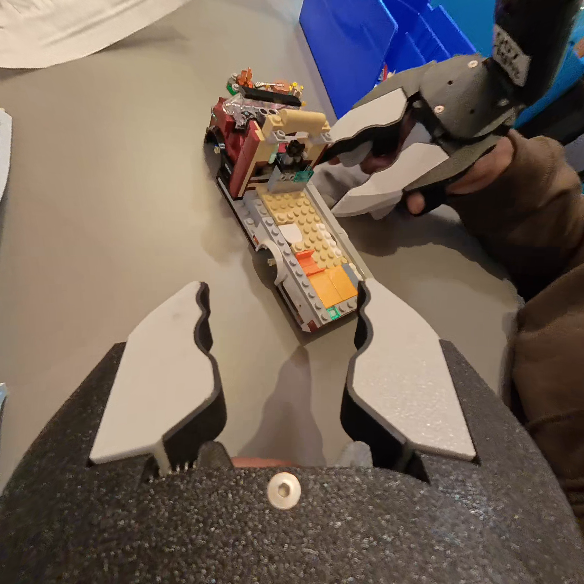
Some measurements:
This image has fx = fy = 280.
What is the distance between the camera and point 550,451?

It's 21.4 cm away.

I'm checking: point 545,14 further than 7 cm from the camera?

Yes

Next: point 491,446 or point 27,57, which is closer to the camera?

Should be point 491,446.

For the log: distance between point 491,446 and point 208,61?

approx 37.4 cm

